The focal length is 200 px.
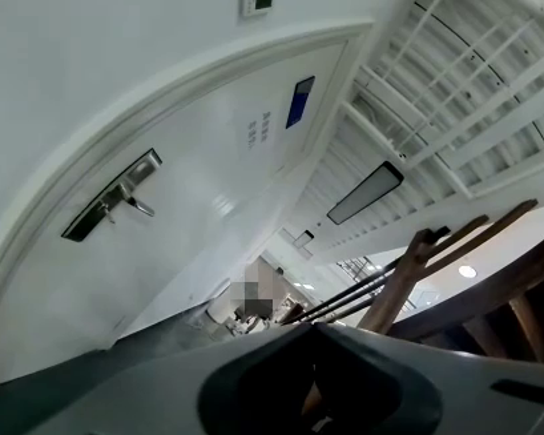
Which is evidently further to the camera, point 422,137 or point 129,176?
point 422,137

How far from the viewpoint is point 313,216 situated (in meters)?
3.568

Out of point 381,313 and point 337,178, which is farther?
point 337,178

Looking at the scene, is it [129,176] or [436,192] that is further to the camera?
[436,192]

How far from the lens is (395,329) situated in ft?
3.540

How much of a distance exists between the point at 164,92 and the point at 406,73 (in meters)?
1.417

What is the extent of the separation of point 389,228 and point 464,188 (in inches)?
49.10

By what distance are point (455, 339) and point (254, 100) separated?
173.2cm

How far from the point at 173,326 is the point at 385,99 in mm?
2996

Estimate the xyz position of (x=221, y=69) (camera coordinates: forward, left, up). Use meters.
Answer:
(0.448, 0.137, 0.369)

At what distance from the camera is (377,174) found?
4.558 feet

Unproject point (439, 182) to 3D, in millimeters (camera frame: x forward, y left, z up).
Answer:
(1302, -1367, 308)

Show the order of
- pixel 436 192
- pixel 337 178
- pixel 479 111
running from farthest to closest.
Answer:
pixel 337 178, pixel 436 192, pixel 479 111

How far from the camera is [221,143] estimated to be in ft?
2.393

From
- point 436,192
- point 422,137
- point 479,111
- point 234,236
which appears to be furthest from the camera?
point 234,236

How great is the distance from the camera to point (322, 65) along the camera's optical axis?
75.8 cm

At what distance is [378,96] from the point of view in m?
1.040

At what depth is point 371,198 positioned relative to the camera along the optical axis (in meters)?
1.612

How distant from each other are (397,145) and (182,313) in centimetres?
323.7

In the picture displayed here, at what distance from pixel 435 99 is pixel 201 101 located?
4.529 ft

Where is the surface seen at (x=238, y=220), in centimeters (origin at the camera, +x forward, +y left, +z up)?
(165.2, 27.2, -2.1)

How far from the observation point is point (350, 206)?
6.348 ft

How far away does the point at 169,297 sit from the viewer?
161.9 centimetres
